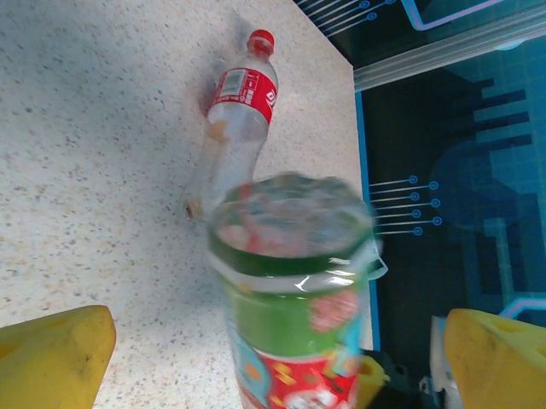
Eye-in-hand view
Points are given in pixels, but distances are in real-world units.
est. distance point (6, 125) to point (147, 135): 3.9 inches.
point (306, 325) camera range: 4.2 inches.
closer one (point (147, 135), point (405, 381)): Point (405, 381).
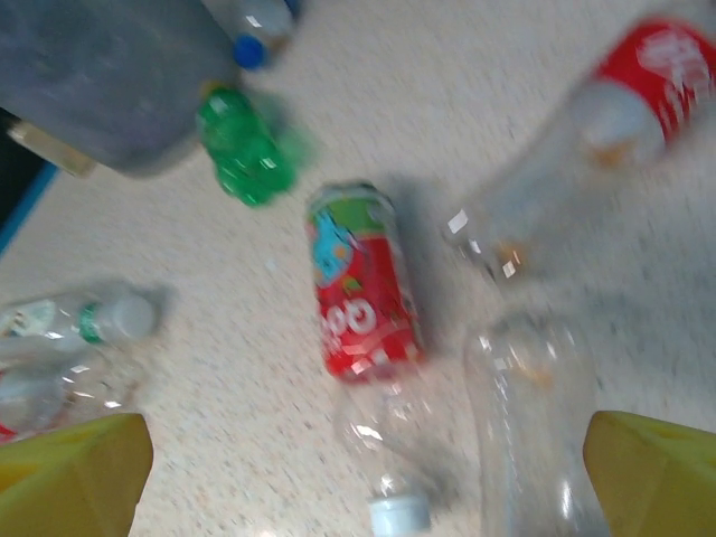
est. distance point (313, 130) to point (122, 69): 7.3 inches.
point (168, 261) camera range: 17.0 inches.
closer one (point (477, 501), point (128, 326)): Point (477, 501).
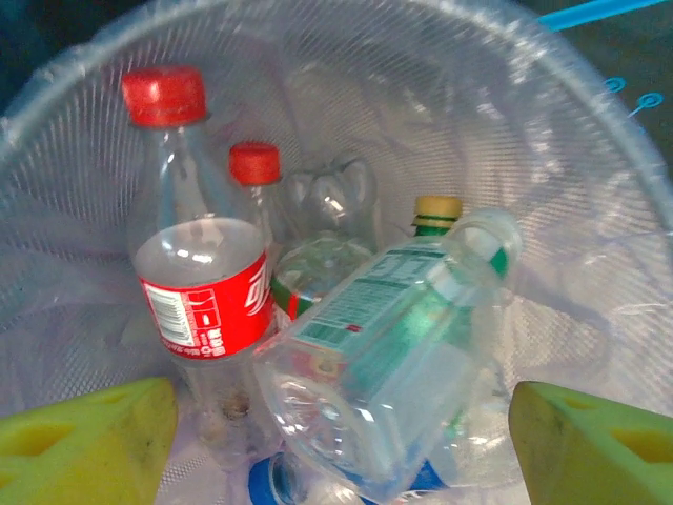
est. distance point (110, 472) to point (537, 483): 3.2 inches.
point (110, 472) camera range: 2.7 inches.
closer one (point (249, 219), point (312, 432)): Point (312, 432).
